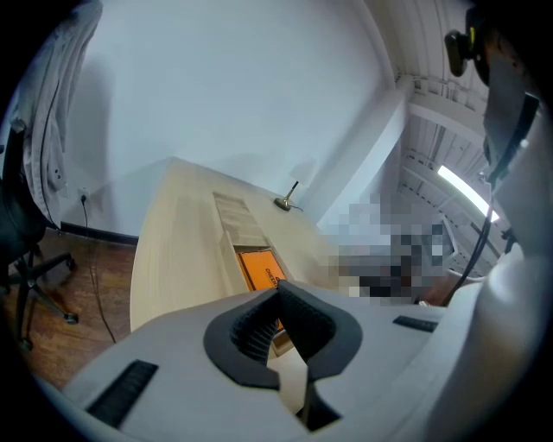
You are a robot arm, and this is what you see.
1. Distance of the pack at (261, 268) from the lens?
Estimated at 229mm.
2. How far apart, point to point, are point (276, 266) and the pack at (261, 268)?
Roughly 38mm in a straight line.
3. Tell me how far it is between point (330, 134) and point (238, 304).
They're about 1308mm apart.
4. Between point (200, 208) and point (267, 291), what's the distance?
378mm
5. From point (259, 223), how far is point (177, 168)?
Approximately 454mm.
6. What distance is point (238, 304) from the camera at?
76mm, roughly.
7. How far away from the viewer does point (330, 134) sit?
Point (330, 134) sits about 975mm away.
